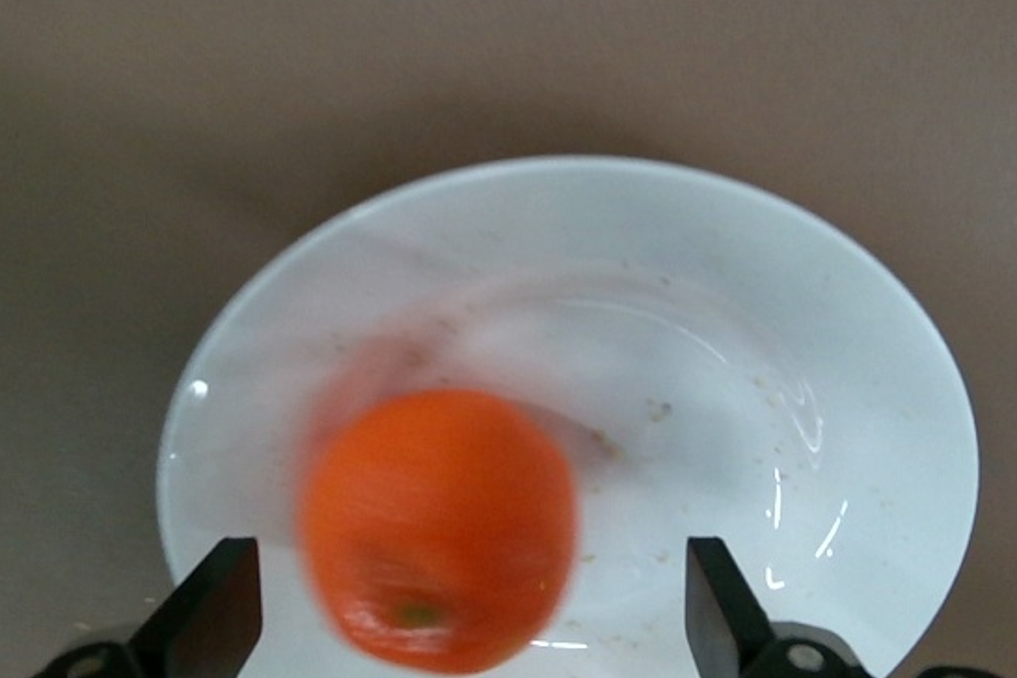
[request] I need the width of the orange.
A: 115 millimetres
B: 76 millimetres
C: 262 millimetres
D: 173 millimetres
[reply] B
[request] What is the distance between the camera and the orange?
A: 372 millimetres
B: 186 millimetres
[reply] B
